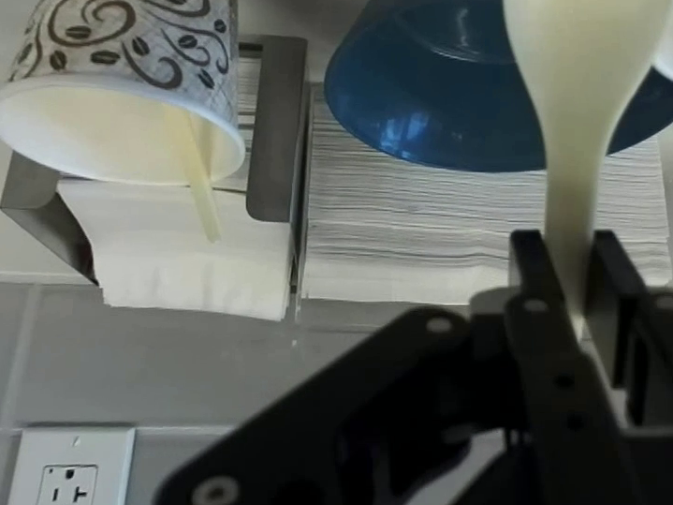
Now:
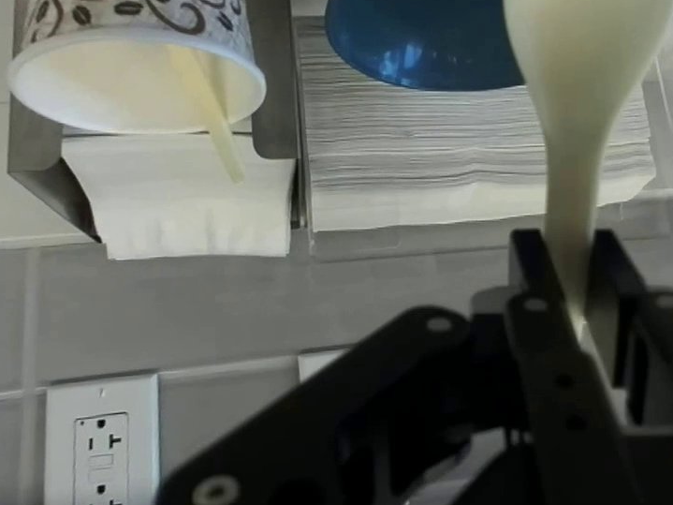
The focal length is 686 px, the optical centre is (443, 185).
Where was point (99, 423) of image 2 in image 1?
[68, 473]
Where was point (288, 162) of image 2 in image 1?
[284, 225]
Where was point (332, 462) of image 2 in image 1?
on the gripper
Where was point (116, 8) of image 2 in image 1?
[92, 57]
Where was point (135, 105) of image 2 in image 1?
[120, 153]
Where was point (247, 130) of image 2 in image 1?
[241, 189]
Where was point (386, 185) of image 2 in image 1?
[382, 259]
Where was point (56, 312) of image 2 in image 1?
[45, 352]
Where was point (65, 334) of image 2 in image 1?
[50, 376]
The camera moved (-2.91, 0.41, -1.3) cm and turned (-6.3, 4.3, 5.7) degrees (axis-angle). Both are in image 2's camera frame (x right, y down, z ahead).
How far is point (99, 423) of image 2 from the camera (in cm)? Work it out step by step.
Match in image 1: (68, 473)
Lens distortion: small
Without the rotation = (68, 473) rotated by (6.3, -4.3, -5.7) degrees = (44, 436)
Parallax in x = 44 − 99 = -55 px
Pixels from centre = 44 − 443 = -399 px
Depth = (focal length × move right − pixels from centre × move ahead) ÷ parallax = (686 × (-2.91) − (-399) × (-1.3)) ÷ (-55) = (-1996.26 − 518.7) ÷ (-55) = -2514.96 ÷ (-55) = 45.7 cm
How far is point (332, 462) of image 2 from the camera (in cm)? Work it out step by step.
Match in image 1: it moves with the camera, so can't triangulate
Estimated depth ≈ 8.9 cm
